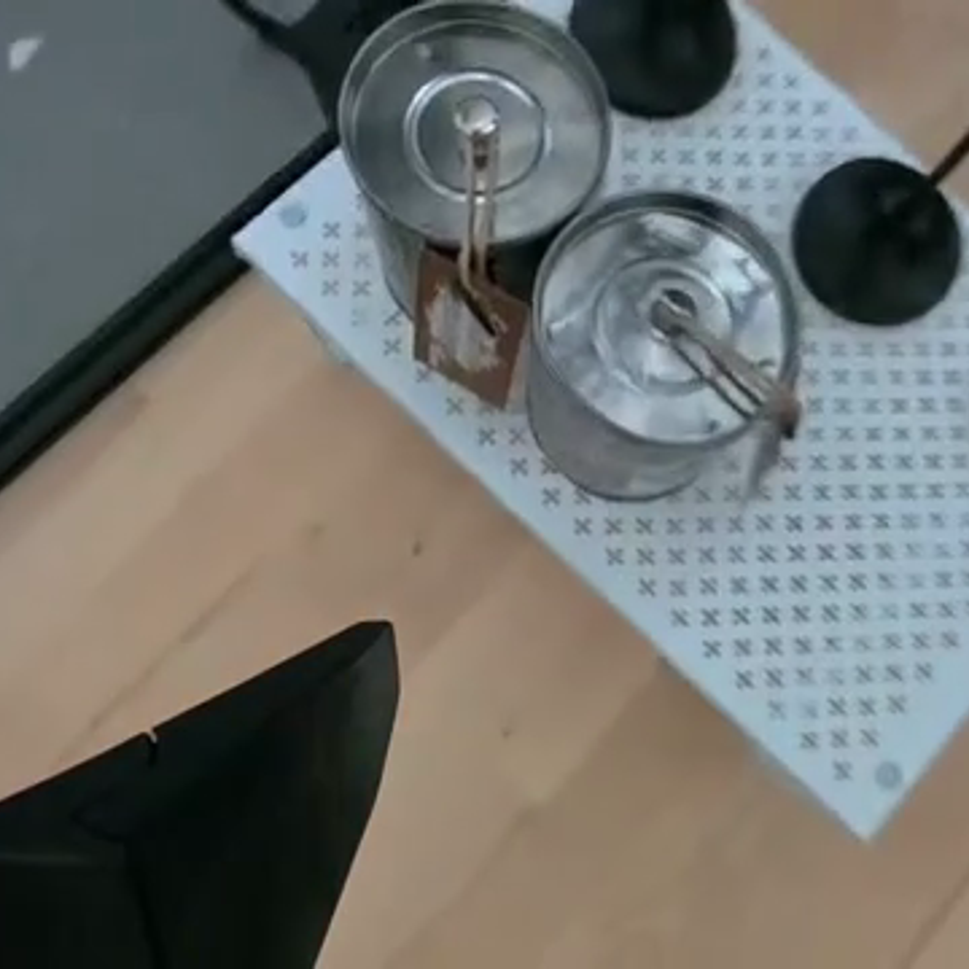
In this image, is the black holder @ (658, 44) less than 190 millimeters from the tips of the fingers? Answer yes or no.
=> No
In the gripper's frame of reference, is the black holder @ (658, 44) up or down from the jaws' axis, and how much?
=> Up 105 millimeters
